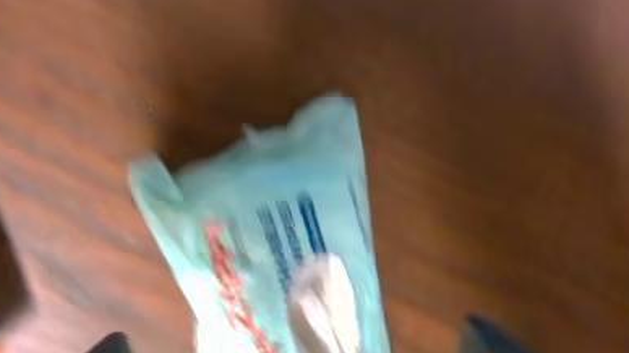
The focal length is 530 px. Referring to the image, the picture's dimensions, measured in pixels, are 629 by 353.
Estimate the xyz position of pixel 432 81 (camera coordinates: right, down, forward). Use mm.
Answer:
(43, -35, 197)

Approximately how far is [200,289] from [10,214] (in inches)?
2.35

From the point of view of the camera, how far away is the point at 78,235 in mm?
155

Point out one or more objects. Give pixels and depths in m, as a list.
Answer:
- wipes packet (284, 297): 0.152 m

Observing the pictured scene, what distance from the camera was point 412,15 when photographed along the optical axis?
192 millimetres

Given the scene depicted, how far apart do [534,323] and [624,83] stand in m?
0.109

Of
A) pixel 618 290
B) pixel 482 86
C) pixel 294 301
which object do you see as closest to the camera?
pixel 294 301

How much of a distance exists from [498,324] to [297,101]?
121 millimetres

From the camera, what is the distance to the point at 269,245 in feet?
0.492

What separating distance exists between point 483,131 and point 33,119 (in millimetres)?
158

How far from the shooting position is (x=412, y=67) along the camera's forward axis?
19.4 cm

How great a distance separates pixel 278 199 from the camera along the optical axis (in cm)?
15.1

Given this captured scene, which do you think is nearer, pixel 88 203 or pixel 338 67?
pixel 88 203

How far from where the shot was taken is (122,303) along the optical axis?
16.1 centimetres

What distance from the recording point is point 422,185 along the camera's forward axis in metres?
0.198

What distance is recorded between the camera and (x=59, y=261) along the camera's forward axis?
0.154 m

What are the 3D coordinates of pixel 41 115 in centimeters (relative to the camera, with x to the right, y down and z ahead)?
(-8.0, -1.8, 15.0)

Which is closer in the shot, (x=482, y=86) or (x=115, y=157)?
(x=115, y=157)
